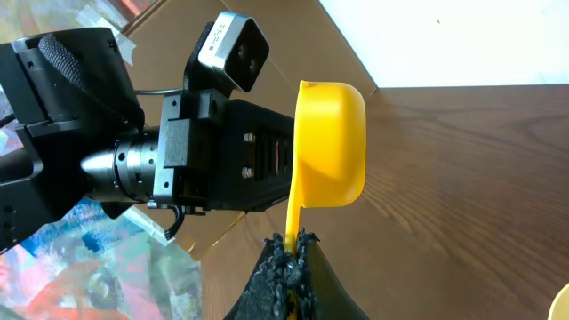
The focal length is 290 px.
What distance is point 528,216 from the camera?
355mm

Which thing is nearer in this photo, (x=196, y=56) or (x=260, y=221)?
(x=196, y=56)

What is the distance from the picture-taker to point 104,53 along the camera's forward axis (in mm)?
183

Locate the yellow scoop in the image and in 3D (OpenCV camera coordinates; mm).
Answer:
(331, 141), at (19, -6, 111)

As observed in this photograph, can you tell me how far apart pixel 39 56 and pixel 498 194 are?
51.7 cm

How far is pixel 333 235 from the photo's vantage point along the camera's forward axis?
0.57m

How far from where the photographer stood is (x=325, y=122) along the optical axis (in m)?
0.11

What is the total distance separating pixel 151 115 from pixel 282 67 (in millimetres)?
388

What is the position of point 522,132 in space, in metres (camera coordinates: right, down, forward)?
(0.378, -0.042, 0.449)

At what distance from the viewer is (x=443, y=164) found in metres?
0.51

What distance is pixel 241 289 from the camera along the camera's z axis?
25.20 inches

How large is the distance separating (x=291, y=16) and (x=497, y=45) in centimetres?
52.1

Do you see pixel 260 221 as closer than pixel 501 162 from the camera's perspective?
No

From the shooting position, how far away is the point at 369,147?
721mm

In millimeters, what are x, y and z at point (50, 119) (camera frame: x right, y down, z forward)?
(-149, -25, 184)

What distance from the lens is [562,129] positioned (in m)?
0.41

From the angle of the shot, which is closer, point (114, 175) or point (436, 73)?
point (114, 175)

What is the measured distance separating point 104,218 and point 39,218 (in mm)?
734
